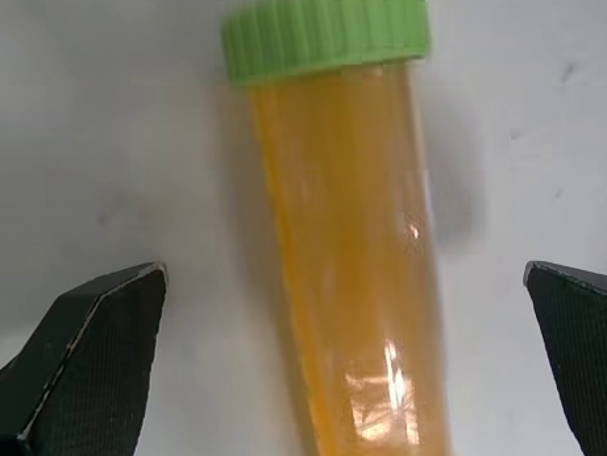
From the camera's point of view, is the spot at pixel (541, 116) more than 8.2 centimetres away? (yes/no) yes
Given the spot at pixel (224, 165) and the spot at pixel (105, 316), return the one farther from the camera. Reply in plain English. The more distant is the spot at pixel (224, 165).
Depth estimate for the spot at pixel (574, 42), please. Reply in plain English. Maybe 12 centimetres.
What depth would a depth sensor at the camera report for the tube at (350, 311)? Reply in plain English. It's roughly 9 centimetres from the lens.
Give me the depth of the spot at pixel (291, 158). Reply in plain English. Approximately 9 centimetres.
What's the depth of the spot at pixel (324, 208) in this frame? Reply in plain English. About 9 centimetres.
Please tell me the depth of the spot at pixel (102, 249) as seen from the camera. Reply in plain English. The camera is 10 centimetres from the spot at pixel (102, 249).
